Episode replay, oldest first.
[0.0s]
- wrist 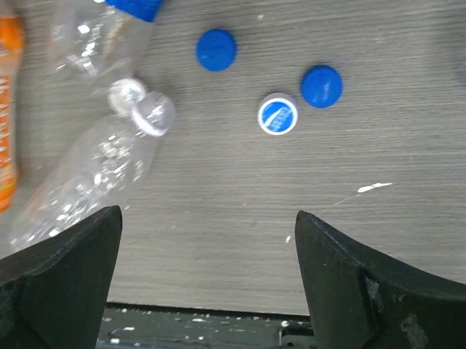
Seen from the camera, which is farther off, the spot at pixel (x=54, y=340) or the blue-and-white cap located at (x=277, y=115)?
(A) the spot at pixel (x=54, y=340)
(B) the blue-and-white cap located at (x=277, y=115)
B
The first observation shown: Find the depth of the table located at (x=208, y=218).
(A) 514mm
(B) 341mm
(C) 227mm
B
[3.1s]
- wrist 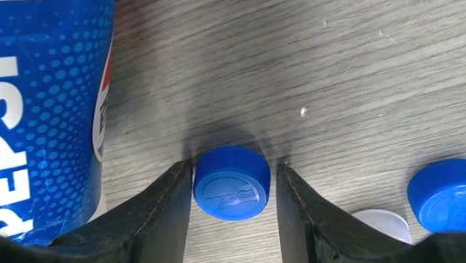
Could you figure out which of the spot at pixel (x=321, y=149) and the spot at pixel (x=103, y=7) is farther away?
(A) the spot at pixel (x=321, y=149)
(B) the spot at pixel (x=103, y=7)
A
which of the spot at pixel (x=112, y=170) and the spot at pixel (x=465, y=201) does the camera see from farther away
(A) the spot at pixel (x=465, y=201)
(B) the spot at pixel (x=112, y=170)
B
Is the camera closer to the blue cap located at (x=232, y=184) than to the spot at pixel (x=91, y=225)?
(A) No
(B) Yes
A
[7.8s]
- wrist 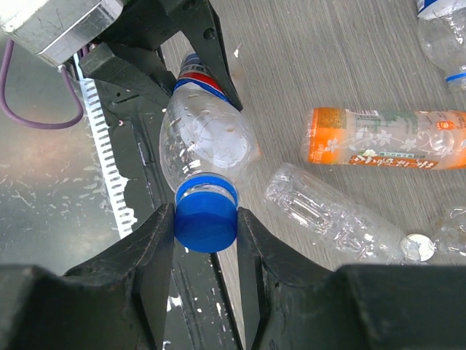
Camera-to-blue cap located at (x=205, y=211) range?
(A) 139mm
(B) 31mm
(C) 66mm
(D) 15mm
A
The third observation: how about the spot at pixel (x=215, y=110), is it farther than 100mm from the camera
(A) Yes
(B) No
A
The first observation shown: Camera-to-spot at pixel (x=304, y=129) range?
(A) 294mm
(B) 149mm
A
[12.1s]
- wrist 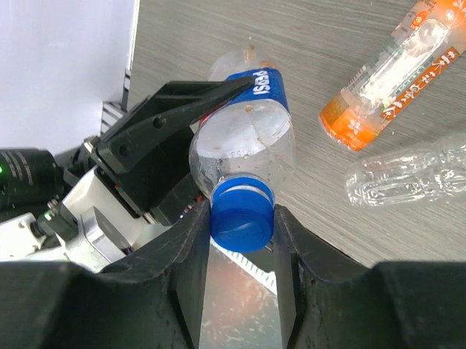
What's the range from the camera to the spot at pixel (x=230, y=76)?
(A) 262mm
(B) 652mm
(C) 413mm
A
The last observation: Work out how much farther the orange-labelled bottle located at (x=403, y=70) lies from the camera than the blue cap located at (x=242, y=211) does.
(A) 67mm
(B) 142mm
B
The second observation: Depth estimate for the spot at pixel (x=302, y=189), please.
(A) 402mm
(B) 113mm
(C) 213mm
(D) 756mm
B
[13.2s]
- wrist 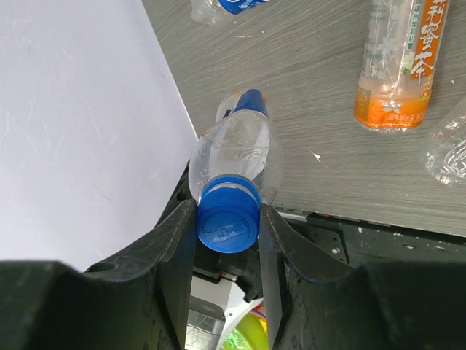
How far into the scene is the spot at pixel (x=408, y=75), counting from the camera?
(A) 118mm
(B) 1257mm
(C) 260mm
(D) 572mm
C
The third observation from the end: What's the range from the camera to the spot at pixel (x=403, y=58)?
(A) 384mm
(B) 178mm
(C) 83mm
A
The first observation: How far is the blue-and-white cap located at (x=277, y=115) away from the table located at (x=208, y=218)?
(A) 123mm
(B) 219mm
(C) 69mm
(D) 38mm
A
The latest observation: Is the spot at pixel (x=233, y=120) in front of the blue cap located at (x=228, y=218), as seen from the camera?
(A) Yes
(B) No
B
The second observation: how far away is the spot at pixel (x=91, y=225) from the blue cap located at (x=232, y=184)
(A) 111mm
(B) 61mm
B
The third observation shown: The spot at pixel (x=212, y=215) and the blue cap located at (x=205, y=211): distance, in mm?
3mm
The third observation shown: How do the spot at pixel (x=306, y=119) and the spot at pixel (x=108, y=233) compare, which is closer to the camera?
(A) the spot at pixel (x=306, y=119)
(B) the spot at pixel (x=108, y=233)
A
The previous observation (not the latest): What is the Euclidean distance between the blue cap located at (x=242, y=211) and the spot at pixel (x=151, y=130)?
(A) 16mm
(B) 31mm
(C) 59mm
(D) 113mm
D
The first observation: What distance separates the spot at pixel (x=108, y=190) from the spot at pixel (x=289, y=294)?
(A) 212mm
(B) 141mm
A
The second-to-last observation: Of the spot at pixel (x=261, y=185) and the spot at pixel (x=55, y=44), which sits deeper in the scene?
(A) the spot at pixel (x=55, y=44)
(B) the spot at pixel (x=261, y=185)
A
